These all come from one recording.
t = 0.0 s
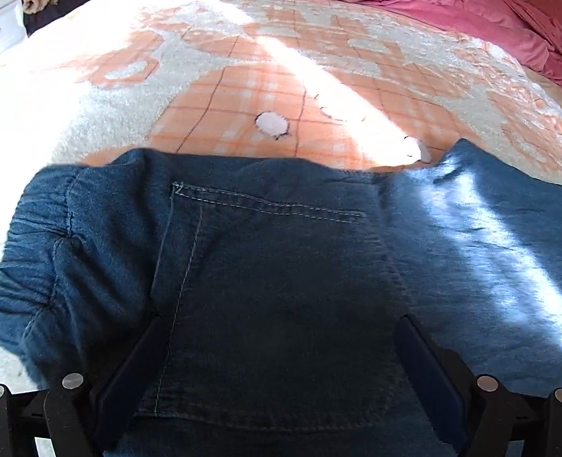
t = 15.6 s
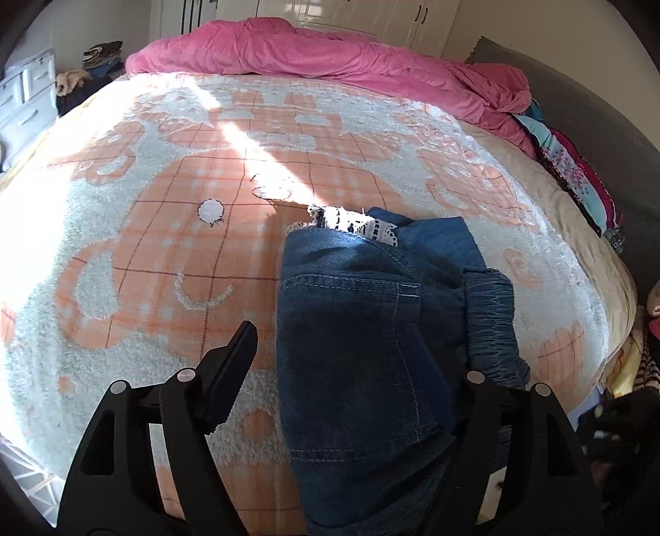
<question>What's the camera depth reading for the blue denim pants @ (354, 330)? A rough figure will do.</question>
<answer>13 centimeters</answer>
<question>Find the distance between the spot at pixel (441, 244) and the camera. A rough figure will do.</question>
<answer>20 centimeters</answer>
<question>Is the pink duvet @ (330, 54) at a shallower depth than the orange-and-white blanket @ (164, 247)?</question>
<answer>no</answer>
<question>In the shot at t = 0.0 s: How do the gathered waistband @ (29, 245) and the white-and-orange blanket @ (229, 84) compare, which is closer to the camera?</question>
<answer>the gathered waistband</answer>
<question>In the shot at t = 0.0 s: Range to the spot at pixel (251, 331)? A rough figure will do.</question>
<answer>11 centimeters</answer>
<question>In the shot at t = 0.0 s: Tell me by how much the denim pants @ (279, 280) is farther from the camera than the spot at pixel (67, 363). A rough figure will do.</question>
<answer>5 centimeters</answer>
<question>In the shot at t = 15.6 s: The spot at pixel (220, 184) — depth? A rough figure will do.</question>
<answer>23 centimeters</answer>
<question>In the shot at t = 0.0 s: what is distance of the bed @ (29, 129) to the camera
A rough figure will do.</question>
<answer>21 centimeters</answer>
